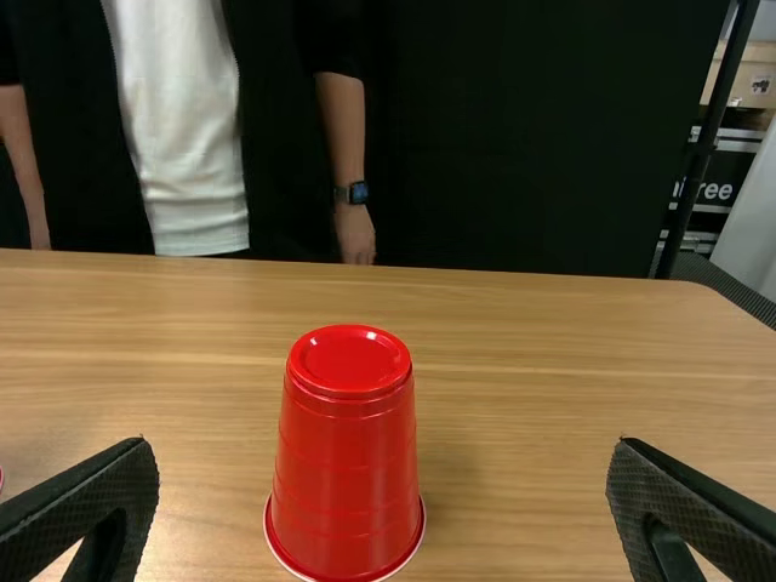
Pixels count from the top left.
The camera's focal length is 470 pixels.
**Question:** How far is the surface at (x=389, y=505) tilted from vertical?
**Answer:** 9 deg.

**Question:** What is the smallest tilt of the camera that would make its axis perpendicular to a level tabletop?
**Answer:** 64 deg.

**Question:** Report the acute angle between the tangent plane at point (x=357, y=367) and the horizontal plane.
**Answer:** 2 deg.

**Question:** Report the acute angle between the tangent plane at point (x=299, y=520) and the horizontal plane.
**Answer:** 82 deg.

